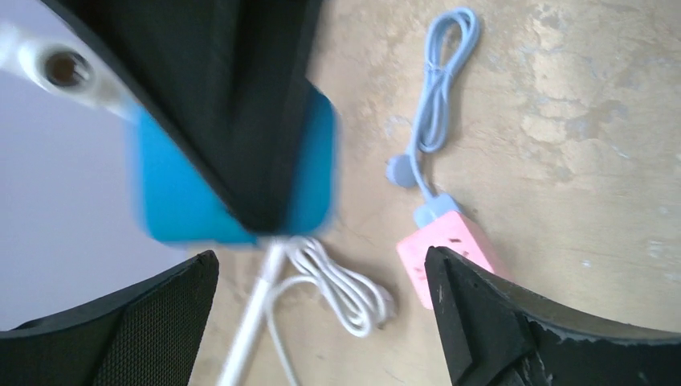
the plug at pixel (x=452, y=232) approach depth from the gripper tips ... 7 centimetres
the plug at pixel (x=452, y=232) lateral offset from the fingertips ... 9 centimetres right
